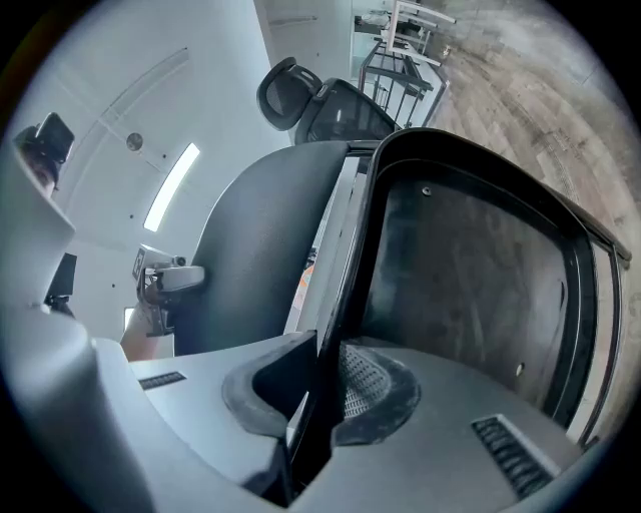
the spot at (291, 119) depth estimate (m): 0.37
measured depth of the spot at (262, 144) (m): 2.63
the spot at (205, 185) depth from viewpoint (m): 2.36
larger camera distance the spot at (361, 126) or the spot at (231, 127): spot at (231, 127)
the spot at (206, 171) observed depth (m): 2.23
